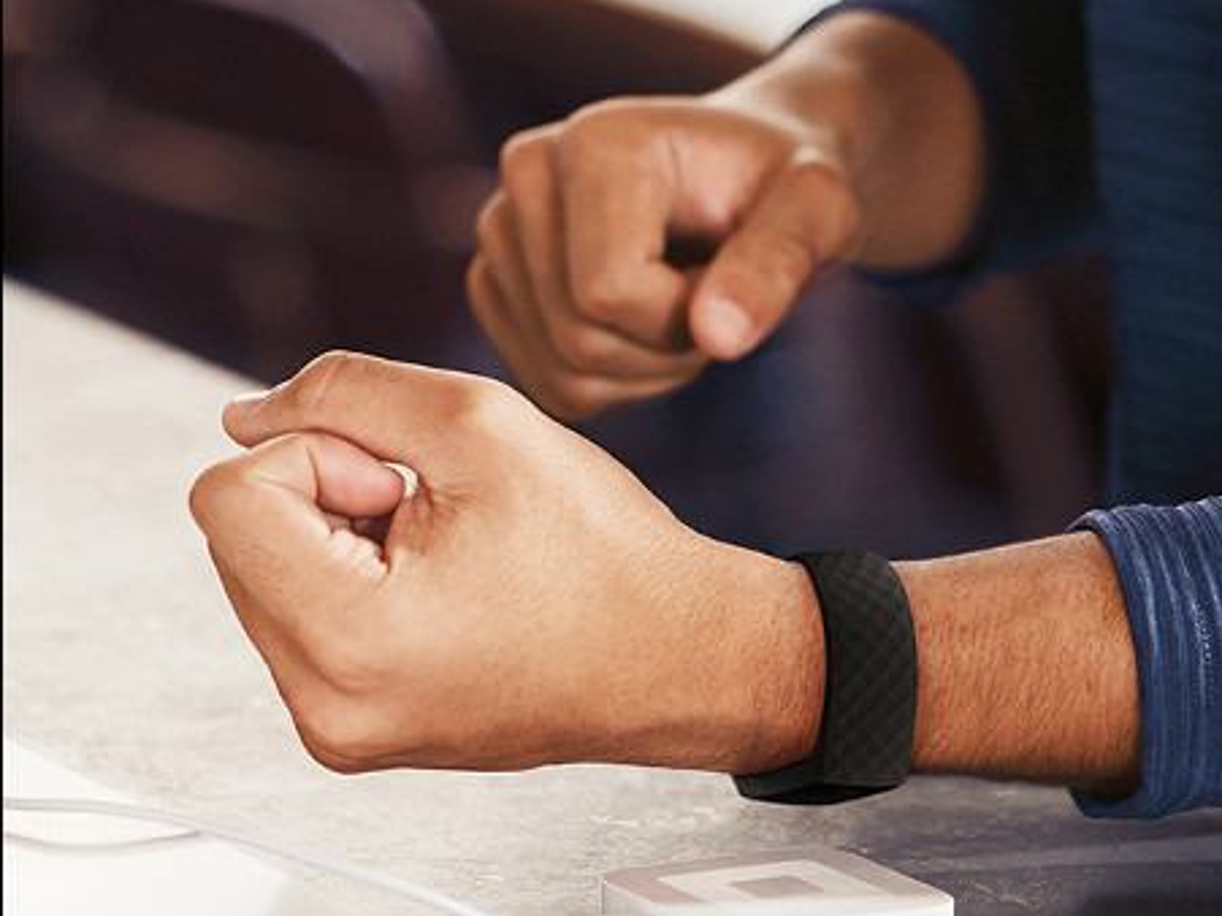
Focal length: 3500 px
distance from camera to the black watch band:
0.85m.
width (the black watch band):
0.02m.
